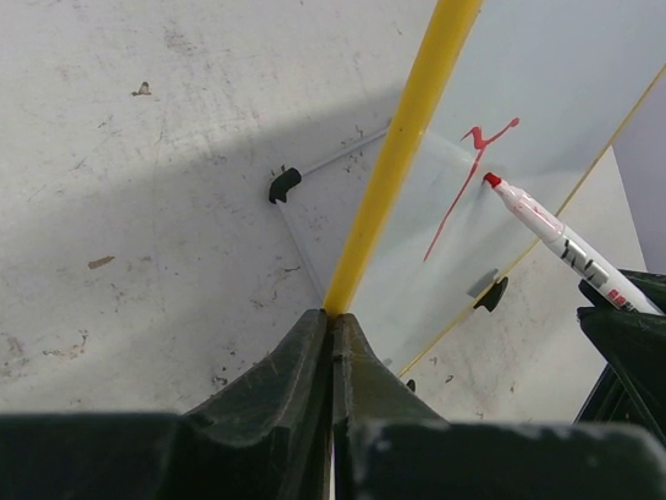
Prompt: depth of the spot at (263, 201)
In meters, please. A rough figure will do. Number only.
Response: 0.32

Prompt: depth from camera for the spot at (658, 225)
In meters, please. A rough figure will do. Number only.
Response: 0.80

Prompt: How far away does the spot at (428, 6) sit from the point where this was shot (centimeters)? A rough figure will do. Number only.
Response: 47

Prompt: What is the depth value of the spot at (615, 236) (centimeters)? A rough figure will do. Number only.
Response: 70

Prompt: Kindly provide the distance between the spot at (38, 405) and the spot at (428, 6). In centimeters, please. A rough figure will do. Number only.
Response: 43

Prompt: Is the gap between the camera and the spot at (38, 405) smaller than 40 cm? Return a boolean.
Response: true

